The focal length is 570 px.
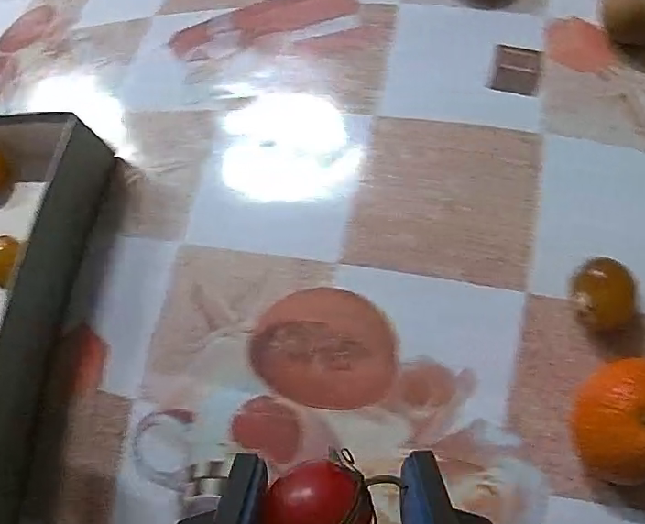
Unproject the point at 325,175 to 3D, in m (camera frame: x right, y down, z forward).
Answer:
(0.001, -0.033, 0.213)

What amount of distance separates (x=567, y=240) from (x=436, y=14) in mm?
117

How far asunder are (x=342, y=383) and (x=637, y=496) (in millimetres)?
105

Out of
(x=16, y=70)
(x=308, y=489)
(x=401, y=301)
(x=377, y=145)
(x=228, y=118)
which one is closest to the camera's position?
(x=308, y=489)

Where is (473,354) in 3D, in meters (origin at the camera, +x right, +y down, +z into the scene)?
(0.049, 0.029, 0.176)

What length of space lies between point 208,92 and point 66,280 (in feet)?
0.34

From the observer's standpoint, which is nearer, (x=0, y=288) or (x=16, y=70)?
(x=0, y=288)

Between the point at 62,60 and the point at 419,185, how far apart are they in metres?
0.22

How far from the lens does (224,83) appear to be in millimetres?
244

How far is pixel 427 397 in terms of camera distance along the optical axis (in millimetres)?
175

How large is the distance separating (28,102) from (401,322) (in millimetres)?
245

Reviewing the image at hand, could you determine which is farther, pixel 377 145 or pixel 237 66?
pixel 237 66

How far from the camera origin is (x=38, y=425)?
209 mm

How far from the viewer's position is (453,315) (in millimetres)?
182

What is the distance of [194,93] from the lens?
0.25 m

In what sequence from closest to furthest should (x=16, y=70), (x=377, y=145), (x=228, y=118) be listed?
(x=377, y=145) → (x=228, y=118) → (x=16, y=70)

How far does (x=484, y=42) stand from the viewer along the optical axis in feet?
0.71

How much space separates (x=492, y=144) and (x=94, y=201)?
0.17m

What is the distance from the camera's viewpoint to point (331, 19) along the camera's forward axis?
0.24 meters

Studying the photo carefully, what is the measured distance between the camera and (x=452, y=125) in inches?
8.16

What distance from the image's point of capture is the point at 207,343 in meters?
0.20

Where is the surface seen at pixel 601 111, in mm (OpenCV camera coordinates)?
(107, -61, 194)

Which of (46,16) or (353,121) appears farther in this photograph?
(46,16)
